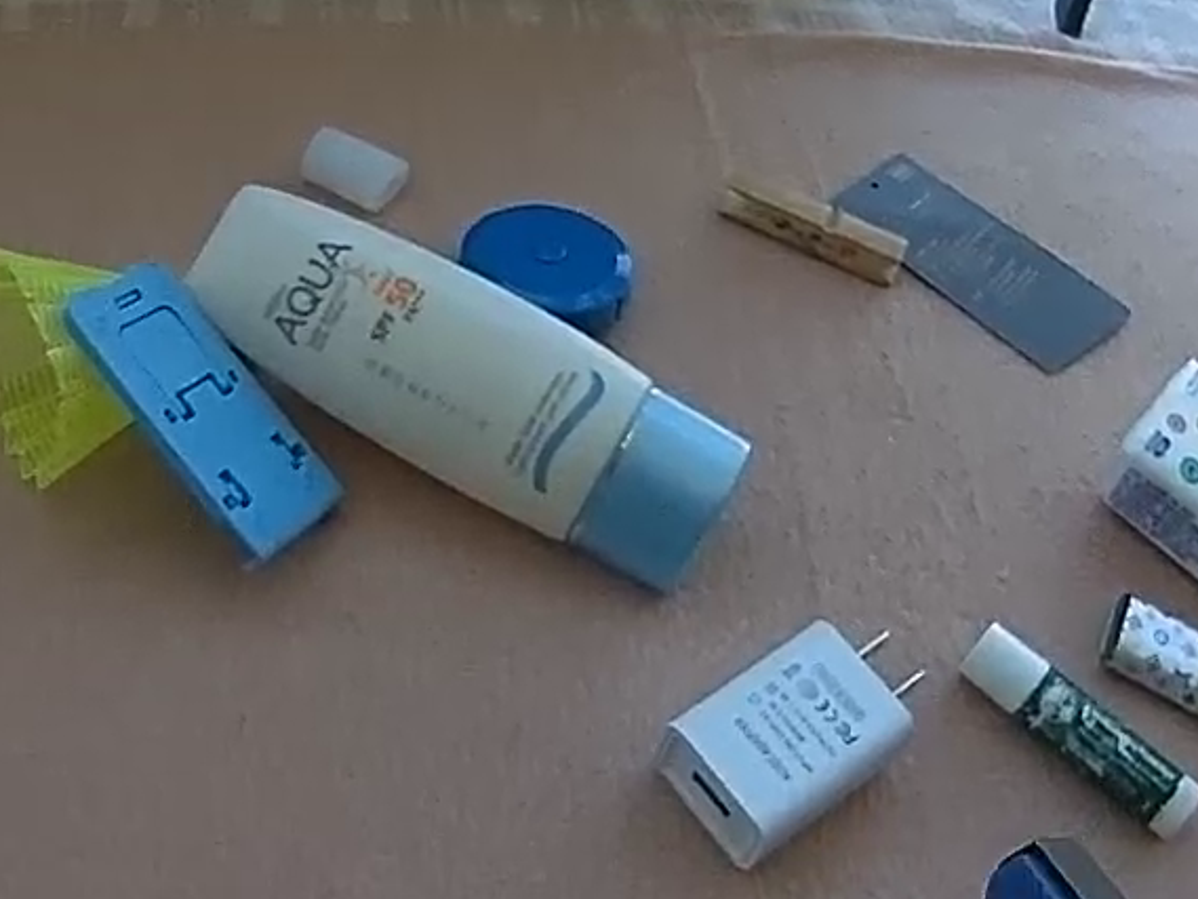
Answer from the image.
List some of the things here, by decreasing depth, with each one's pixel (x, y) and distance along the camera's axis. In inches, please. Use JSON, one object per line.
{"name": "dark gray card", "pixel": [1028, 297], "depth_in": 15.2}
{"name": "wooden clothespin", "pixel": [811, 226], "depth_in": 15.2}
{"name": "blue round lid", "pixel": [571, 264], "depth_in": 14.3}
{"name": "white sunscreen tube", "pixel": [497, 398], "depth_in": 12.0}
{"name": "white usb charger", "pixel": [769, 752], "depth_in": 10.4}

